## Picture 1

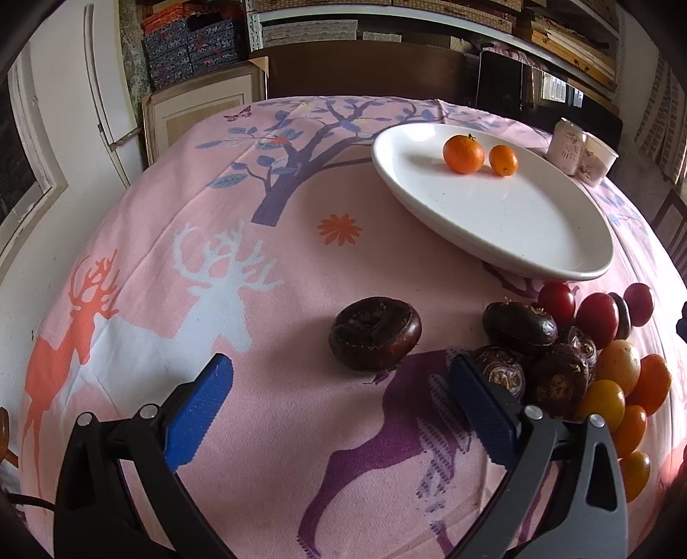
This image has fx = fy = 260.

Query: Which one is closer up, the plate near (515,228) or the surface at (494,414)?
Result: The surface at (494,414).
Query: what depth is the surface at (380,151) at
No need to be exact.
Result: 205 millimetres.
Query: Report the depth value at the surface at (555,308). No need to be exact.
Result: 128 millimetres.
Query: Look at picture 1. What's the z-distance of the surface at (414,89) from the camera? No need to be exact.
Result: 847 millimetres.
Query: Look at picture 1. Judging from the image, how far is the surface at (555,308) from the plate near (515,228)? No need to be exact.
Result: 88 millimetres.
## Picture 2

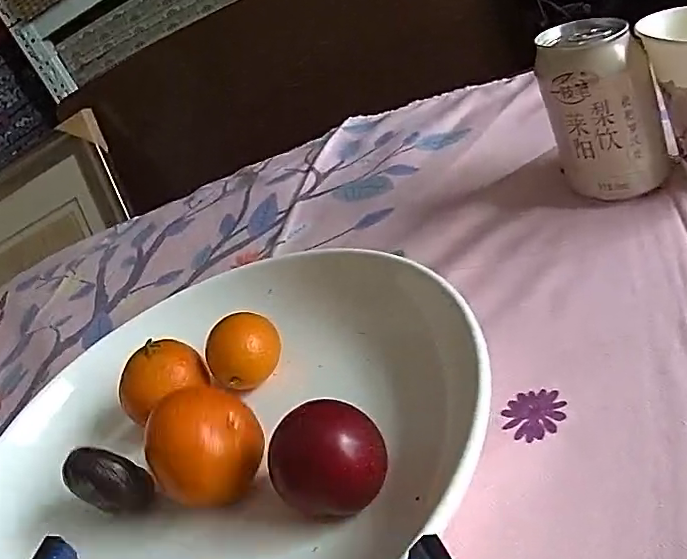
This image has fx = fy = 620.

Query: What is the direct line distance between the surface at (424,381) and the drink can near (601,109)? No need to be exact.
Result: 172 millimetres.
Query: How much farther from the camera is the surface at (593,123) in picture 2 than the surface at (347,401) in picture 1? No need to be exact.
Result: 175 millimetres.
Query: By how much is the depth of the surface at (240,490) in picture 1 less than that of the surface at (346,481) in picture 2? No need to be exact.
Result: 102 millimetres.
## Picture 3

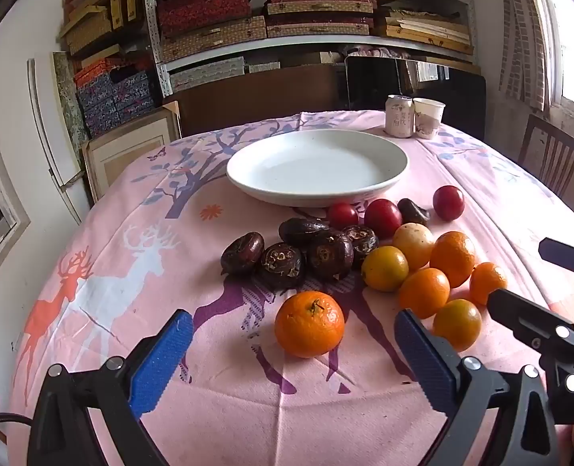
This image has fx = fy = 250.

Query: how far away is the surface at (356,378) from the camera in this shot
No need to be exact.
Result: 135 millimetres.
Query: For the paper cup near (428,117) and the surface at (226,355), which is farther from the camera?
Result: The paper cup near (428,117).
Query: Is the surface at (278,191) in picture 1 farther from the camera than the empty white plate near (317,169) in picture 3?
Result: No.
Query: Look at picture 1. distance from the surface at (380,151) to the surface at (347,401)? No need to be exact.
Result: 193 millimetres.
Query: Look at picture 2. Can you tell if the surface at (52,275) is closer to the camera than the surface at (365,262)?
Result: No.
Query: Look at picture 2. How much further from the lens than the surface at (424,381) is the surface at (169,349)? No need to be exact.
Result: 44 millimetres.
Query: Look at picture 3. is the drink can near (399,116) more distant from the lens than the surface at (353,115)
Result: No.
